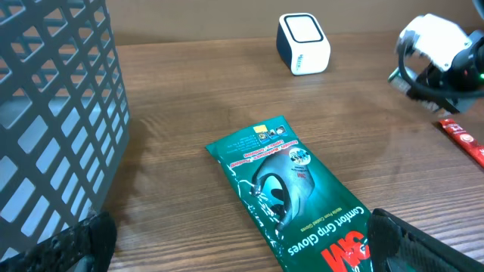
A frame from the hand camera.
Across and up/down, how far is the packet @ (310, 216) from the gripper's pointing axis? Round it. right 8 centimetres; down 14 centimetres
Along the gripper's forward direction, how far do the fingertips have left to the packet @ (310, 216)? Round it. approx. 15 centimetres
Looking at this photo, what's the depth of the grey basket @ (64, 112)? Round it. approx. 19 centimetres
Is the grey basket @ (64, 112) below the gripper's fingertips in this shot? no
